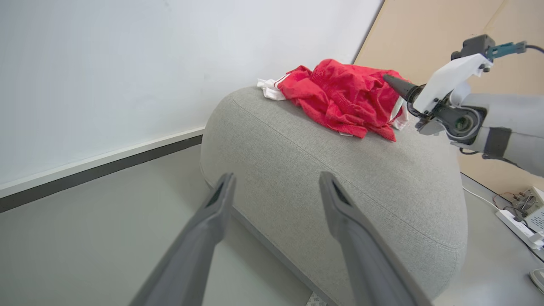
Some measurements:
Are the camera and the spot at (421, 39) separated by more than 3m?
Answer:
no
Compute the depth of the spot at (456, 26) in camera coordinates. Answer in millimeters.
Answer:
Looks like 1220mm.
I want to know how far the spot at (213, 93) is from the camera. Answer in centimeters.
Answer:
About 71.5cm.
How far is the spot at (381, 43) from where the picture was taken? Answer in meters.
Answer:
1.475m from the camera.
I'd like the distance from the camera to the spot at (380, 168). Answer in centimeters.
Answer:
About 35.6cm from the camera.
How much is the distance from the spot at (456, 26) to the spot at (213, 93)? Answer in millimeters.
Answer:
It's about 1558mm.
